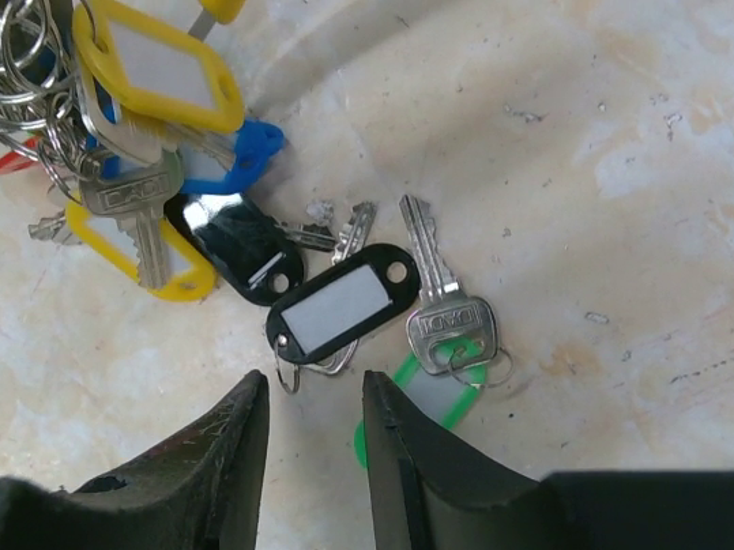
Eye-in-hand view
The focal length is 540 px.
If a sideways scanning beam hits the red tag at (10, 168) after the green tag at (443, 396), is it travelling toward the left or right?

Left

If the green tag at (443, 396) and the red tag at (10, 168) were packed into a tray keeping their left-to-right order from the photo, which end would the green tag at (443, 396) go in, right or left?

Right

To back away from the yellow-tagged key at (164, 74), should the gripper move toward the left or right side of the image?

Right

